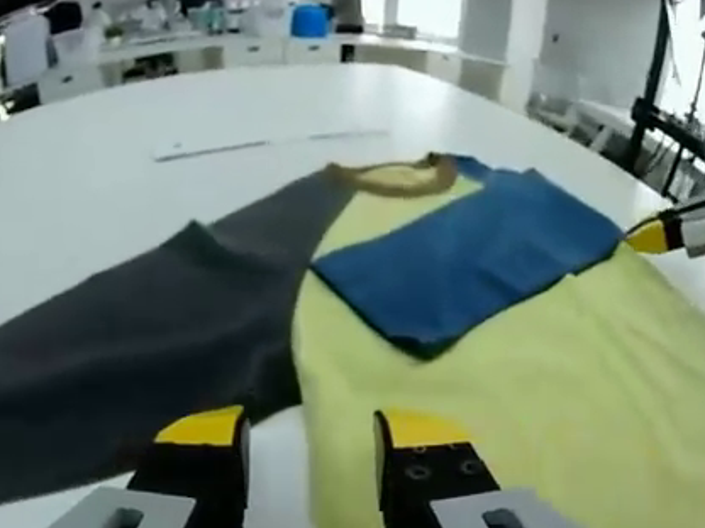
The white table at <7, 234> has a depth from the camera of 20 cm.
Looking through the camera, the thin pale strip at <244, 146> is about 36 cm away.
Straight-line distance, the brown collar at <388, 171> to the white table at <7, 234>: 35 cm.
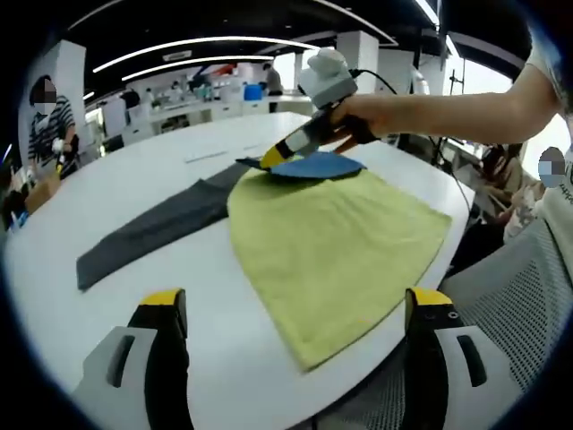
The spot at pixel <322, 74> has a depth from the camera of 19 cm.
Looking through the camera, the garment at <336, 236> is about 26 cm away.
Straight-line distance, the dark grey template at <147, 228> to the spot at pixel <324, 237>: 28 cm.
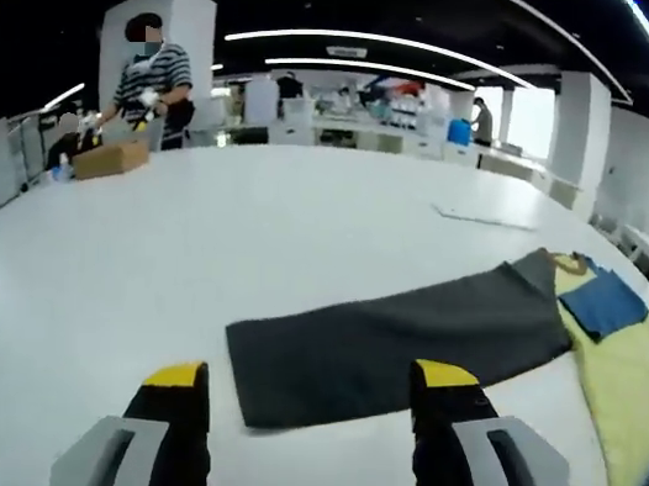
The cardboard box at <110, 158> has a depth from the camera of 57 cm.
Looking through the camera, the white table at <149, 273> is about 23 cm away.
Straight-line distance, the spot at pixel <534, 265> to the thin pale sheet at <484, 215>: 18 cm.
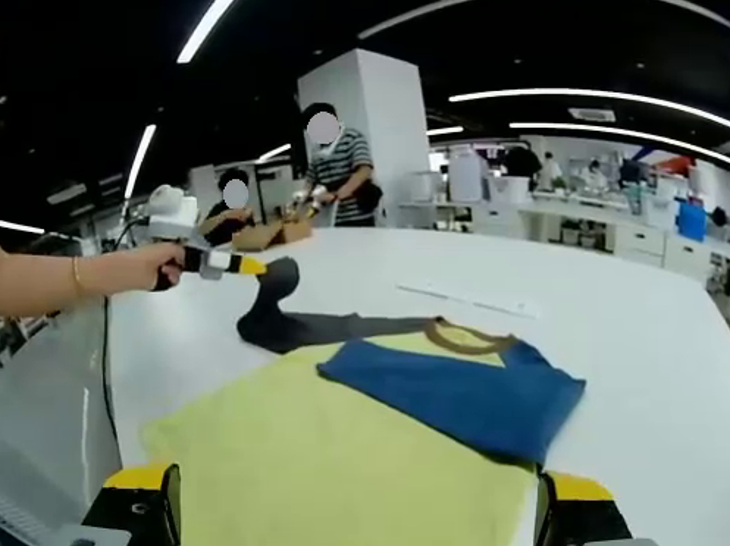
The garment at <353, 493> has a depth from the camera of 20 cm.
Looking through the camera, the spot at pixel <260, 402> is about 32 cm away.
Straight-line distance, the spot at pixel <260, 402> to the garment at <353, 493>: 17 cm.
